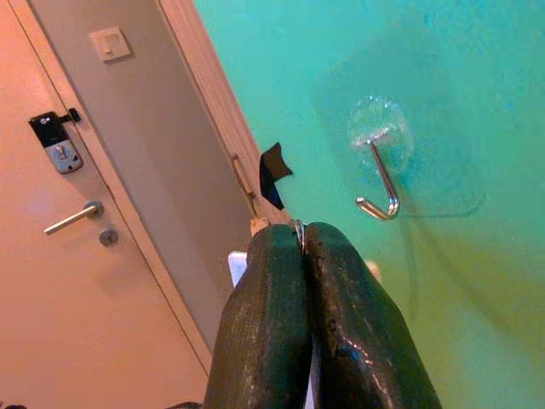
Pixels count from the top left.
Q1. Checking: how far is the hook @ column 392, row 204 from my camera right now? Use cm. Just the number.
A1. 12.2

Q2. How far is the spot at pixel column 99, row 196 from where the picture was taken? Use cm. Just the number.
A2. 91.4

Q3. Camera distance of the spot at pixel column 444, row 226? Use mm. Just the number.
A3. 109

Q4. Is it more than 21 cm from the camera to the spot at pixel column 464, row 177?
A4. Nope.

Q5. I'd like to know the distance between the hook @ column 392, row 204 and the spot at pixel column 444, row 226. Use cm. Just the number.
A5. 1.9

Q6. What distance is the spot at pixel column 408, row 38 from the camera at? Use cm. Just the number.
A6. 9.0

